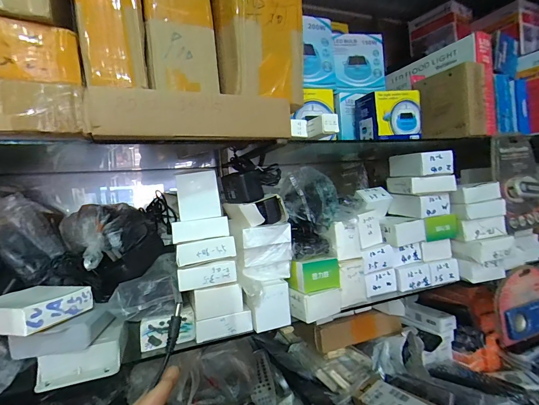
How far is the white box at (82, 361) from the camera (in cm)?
36.6
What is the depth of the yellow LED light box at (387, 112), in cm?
62.0
